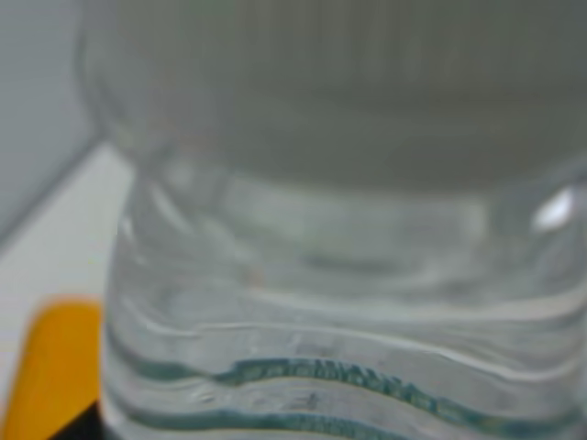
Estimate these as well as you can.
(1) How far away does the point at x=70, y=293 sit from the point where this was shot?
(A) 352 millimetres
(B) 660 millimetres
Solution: (A)
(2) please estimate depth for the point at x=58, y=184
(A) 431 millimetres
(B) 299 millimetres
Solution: (A)
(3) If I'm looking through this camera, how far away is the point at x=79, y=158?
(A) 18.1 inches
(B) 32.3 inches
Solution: (A)
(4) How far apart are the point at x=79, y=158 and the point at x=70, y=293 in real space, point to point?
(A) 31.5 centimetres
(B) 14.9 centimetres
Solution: (B)
